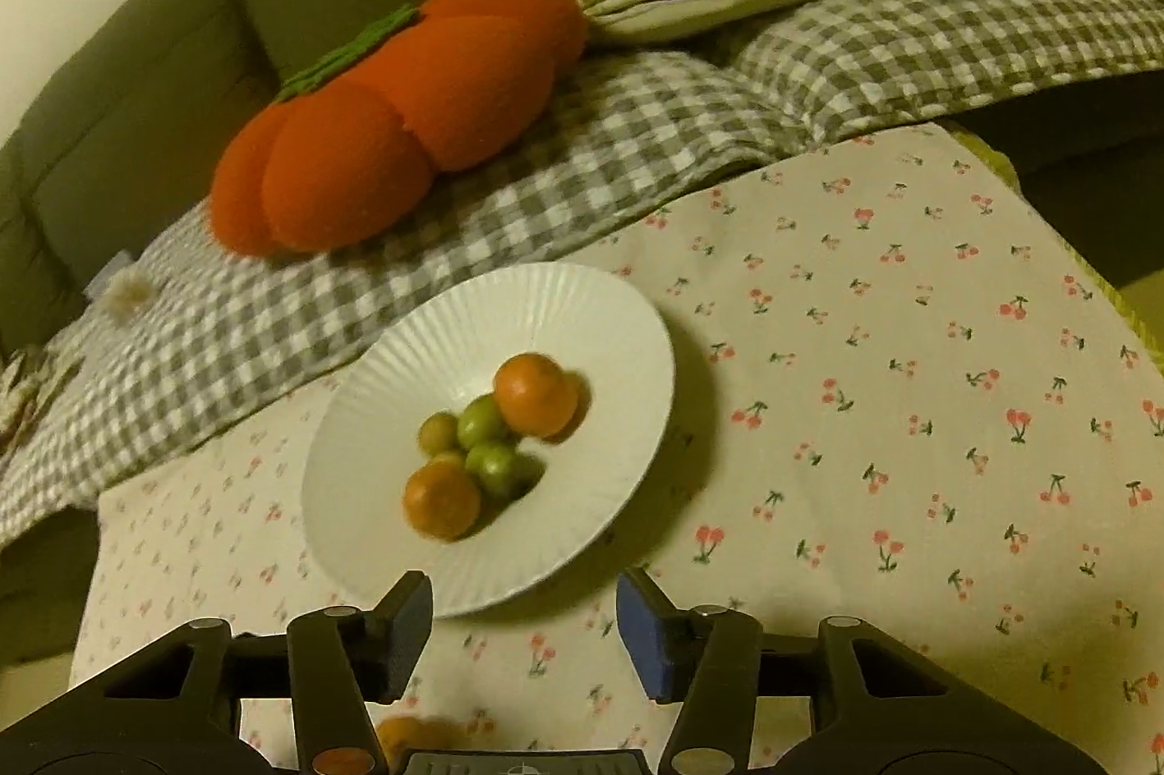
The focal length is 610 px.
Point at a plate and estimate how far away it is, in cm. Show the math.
Location: (590, 319)
Edge pixels: (337, 588), (636, 289)
Apparent size = sqrt((636 - 337)^2 + (588 - 289)^2) = 423 px
Actual size: about 21.2 cm
Depth = focal length * actual size / apparent size = 610 * 21.2 / 423 = 30.6 cm
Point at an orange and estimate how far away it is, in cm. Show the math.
Location: (535, 397)
Edge pixels: (502, 366), (566, 426)
Apparent size = sqrt((566 - 502)^2 + (426 - 366)^2) = 88 px
Actual size: about 4.3 cm
Depth = focal length * actual size / apparent size = 610 * 4.3 / 88 = 29.8 cm
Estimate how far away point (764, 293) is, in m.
0.321
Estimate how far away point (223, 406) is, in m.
0.480
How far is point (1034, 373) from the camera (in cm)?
21.3
